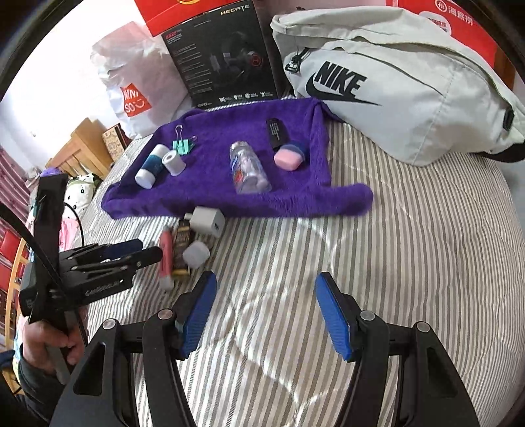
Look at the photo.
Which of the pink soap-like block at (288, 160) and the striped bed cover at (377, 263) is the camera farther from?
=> The pink soap-like block
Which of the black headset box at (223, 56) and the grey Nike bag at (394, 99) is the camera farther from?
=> The black headset box
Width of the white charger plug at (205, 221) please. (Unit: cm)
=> 2.9 centimetres
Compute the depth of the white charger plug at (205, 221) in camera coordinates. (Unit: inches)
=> 8.2 inches
